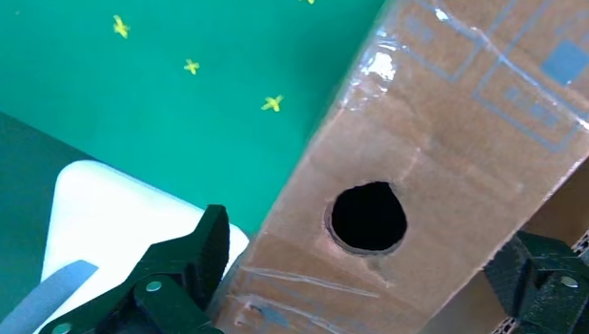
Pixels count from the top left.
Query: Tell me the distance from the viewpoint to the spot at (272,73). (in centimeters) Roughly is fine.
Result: Around 34 cm
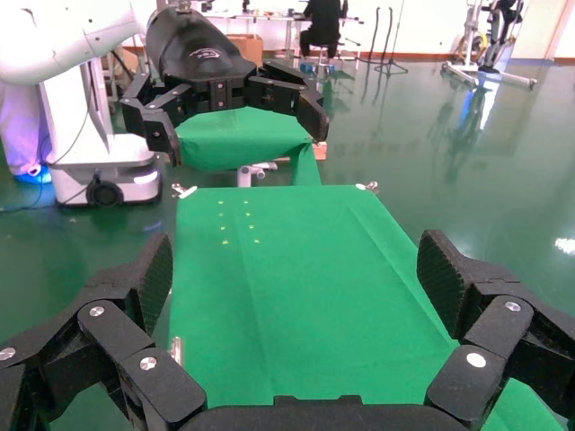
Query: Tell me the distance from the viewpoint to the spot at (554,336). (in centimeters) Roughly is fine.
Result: Around 10 cm
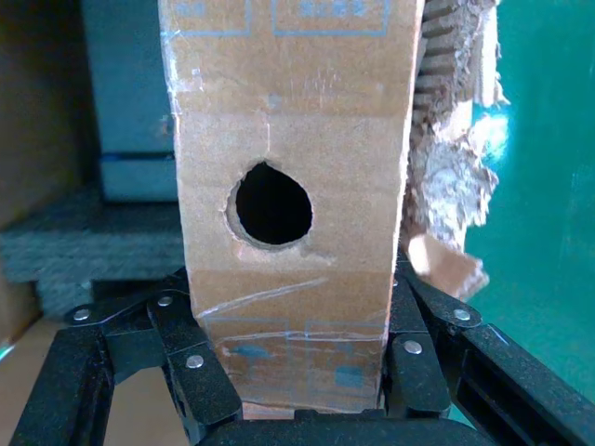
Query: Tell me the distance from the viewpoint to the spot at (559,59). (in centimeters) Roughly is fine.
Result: Around 35 cm
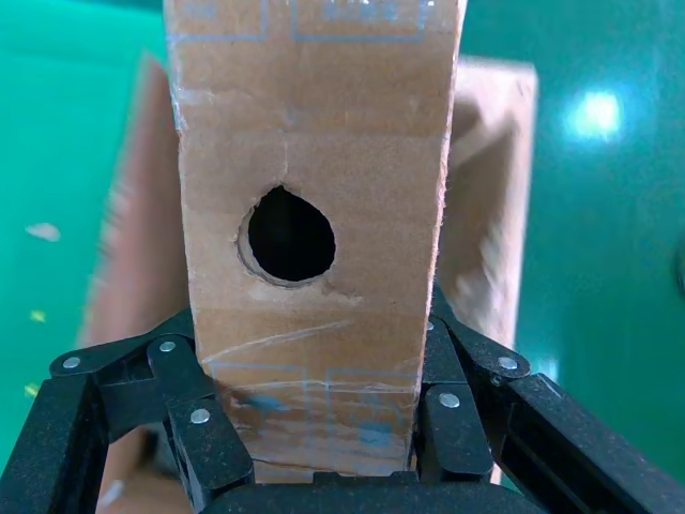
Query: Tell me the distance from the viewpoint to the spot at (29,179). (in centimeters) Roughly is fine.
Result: Around 50 cm
